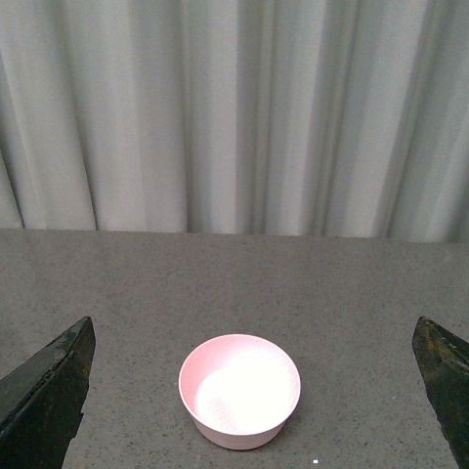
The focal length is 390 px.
(1) How much farther forward along the gripper's pointing direction is the bowl at (238, 380) than the fingertips? (in centimeters) Roughly is fine. Answer in JSON.
Solution: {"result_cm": 22}
